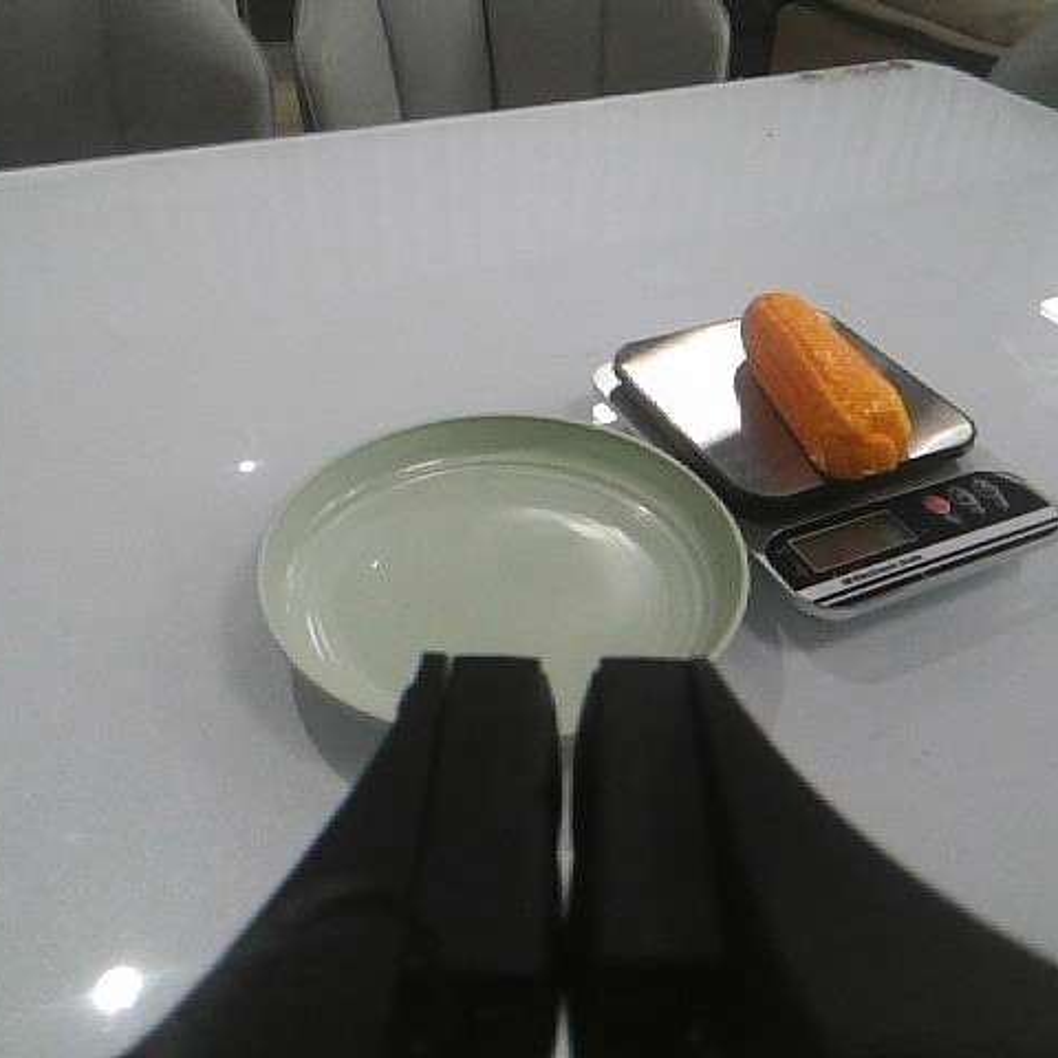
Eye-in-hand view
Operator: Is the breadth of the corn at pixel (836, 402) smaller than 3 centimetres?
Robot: no
